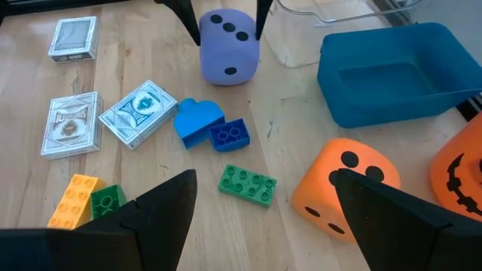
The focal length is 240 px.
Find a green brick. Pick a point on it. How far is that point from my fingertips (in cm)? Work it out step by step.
Where the fingertips would meet: at (265, 178), depth ~ 10.9 cm
Green brick: at (248, 184), depth ~ 28.5 cm
Ahead = object depth - fingertip depth = 28.5 - 10.9 = 17.6 cm
Right of the fingertips ~ -0.4 cm
Down from the fingertips ~ 3.7 cm
Total distance = sqrt(ahead**2 + right**2 + down**2) = sqrt(17.6**2 + (-0.4)**2 + 3.7**2) = 18.0 cm
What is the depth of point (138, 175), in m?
0.312
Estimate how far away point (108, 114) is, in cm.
33.6
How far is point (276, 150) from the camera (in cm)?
32.7
